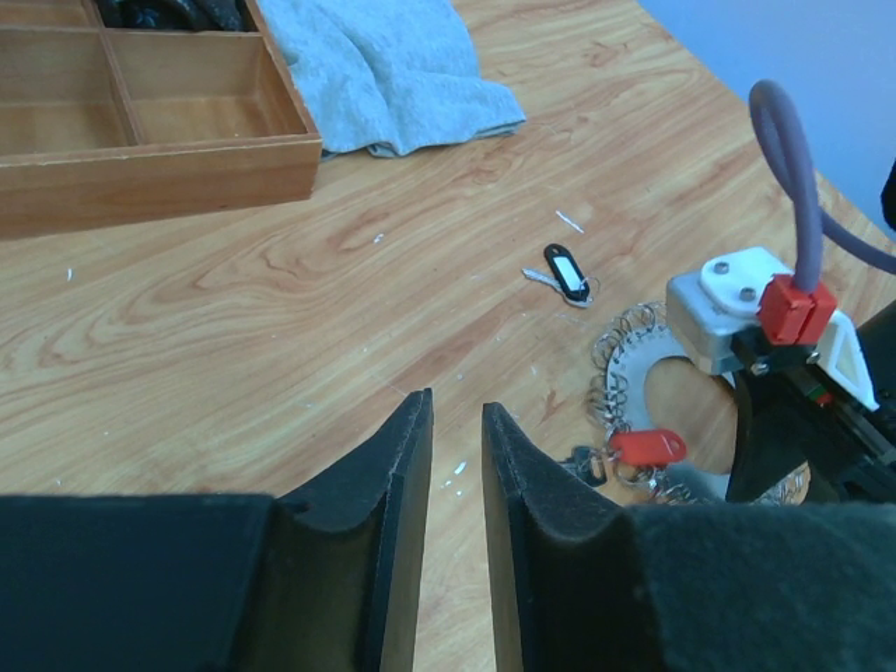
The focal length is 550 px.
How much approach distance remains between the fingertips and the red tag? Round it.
About 8 cm.
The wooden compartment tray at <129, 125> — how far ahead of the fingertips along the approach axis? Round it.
About 17 cm.
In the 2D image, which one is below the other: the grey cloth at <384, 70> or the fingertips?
The fingertips.
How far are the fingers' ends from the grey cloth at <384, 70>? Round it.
About 32 cm.
